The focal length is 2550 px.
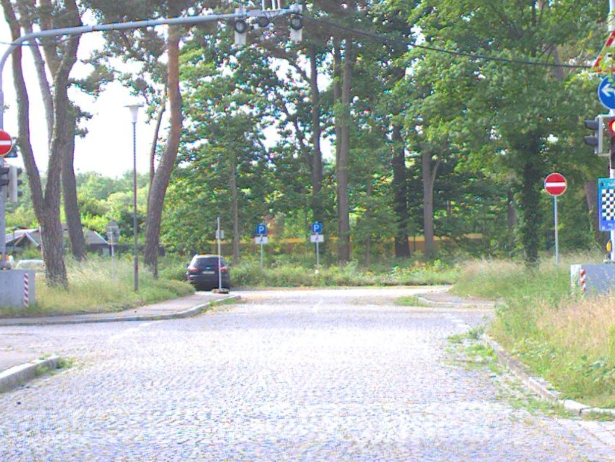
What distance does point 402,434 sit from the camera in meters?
19.9

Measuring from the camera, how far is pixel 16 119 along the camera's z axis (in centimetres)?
6312

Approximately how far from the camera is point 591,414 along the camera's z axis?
23.6 m

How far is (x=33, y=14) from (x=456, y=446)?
48.0 m

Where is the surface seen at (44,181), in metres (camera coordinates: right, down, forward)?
(-6.09, -1.14, 59.37)

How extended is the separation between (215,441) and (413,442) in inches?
60.9

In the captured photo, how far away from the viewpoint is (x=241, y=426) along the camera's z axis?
21290 millimetres

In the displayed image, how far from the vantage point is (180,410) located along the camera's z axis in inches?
929

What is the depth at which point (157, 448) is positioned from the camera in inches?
754

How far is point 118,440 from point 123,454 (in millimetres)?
1608

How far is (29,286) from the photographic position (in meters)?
58.7

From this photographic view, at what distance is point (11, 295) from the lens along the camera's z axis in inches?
2307

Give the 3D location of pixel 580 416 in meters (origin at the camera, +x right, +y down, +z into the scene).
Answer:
(2.51, 1.69, 23.42)

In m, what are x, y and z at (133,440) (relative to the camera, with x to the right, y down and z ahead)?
(-1.34, 1.61, 19.77)

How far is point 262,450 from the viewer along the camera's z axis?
18.7m
